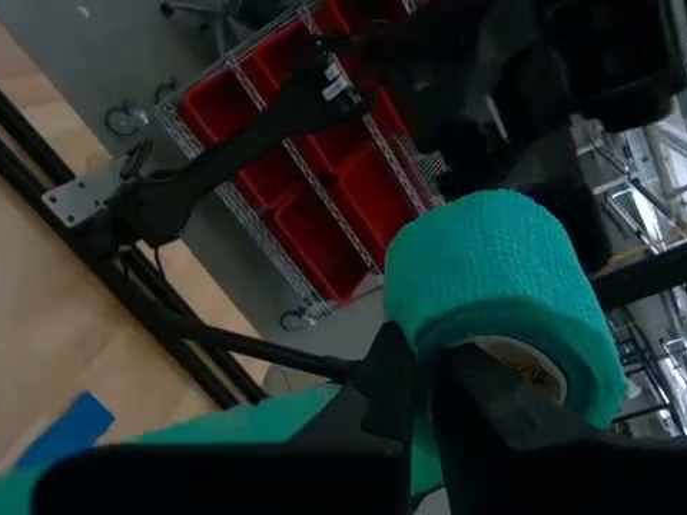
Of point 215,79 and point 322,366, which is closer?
point 322,366

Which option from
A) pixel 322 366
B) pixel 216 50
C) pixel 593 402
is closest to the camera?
pixel 593 402

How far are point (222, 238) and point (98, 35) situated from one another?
0.997 m

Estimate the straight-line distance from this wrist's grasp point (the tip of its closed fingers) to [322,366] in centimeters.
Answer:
58.7

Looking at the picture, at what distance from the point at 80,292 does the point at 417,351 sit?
0.630m

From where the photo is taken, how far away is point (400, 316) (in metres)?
0.102

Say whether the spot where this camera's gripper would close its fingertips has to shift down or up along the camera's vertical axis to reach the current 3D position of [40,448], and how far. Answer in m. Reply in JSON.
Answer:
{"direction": "down", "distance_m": 0.179}

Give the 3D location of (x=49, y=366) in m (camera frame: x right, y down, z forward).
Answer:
(-0.331, 0.124, 0.541)

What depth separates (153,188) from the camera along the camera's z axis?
23.72 inches

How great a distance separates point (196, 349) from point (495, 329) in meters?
0.693

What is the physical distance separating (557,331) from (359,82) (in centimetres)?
49.0

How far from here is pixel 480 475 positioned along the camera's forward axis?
6.6 centimetres

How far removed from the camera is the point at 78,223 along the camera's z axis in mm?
622

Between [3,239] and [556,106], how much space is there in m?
0.609

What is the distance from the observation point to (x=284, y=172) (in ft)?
7.112

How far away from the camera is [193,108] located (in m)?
1.850

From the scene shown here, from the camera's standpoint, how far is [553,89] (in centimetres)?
18.2

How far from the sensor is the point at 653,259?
51.7 centimetres

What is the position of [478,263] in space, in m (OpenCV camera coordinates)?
(0.029, 0.001, 0.098)

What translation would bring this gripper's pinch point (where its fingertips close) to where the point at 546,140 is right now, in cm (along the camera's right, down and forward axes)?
(6.8, -6.9, 8.2)

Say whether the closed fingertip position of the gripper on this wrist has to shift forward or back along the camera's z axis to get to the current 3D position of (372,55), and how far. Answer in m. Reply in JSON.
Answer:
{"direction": "forward", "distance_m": 0.078}

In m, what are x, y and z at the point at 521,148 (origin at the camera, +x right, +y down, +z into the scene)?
(0.074, -0.046, 0.188)

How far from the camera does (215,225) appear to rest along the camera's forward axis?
85.29 inches

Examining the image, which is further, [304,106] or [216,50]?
[216,50]

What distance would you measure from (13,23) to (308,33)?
101.5cm

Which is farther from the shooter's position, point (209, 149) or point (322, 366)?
point (322, 366)

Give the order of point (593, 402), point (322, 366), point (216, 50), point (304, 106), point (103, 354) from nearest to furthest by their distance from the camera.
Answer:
point (593, 402) → point (304, 106) → point (103, 354) → point (322, 366) → point (216, 50)
